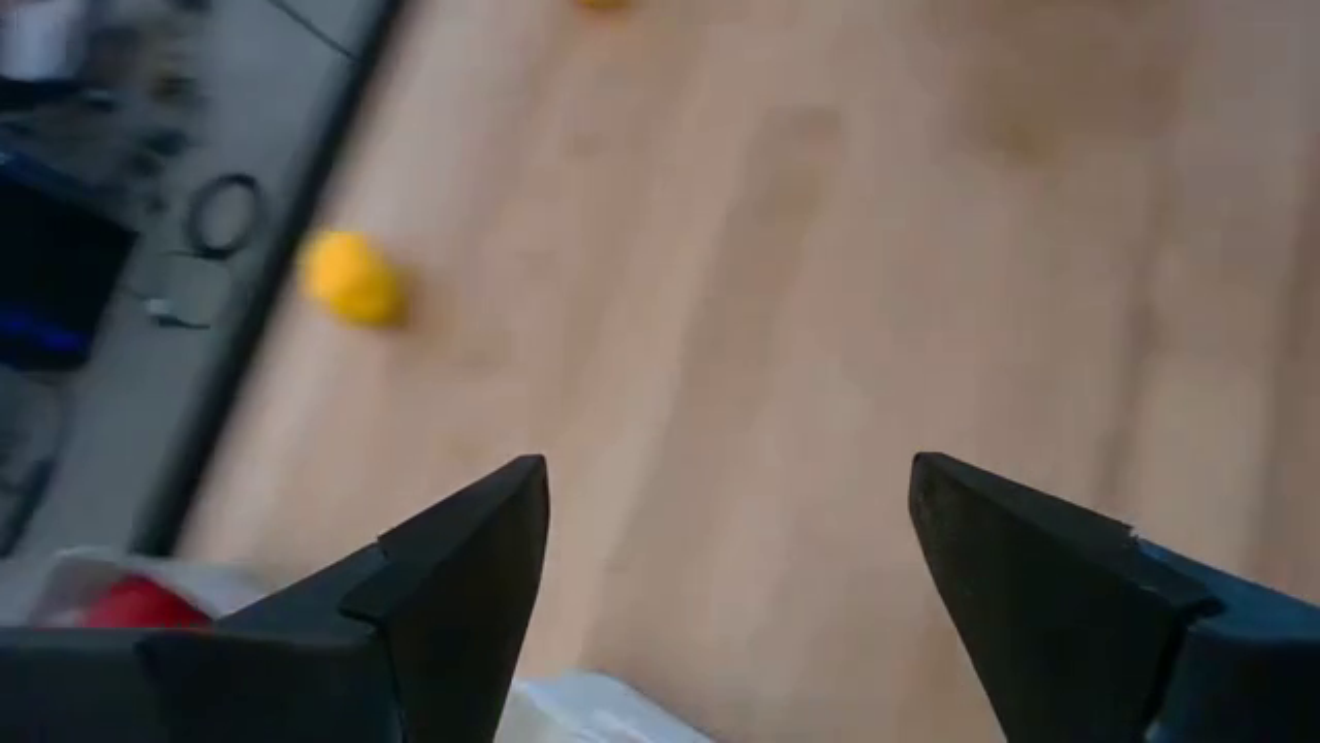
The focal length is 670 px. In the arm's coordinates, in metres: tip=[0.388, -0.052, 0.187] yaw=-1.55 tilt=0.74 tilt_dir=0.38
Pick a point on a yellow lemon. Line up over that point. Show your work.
Yellow lemon: at (351, 279)
Spot straight below the gripper: (832, 564)
Gap right in the picture ≈ -0.258 m
Gap up in the picture ≈ 0.164 m
Picture right, in the arm's axes = (cos(yaw), sin(yaw)) = (cos(-1.55), sin(-1.55)) = (0.021, -1.000)
Picture up, in the arm's axes = (-sin(yaw), cos(yaw)) = (1.000, 0.021)
Move = gap right × picture right + gap up × picture up = -0.258 × (0.021, -1.000) + 0.164 × (1.000, 0.021) = (0.159, 0.261) m
Target = tip + move = (0.388, -0.052) + (0.159, 0.261) = (0.547, 0.209) m
Distance to move = √(0.159² + 0.261²) = 0.306 m
Lined up before the move (within 0.02 m)? 0.306 ≥ 0.02, so no
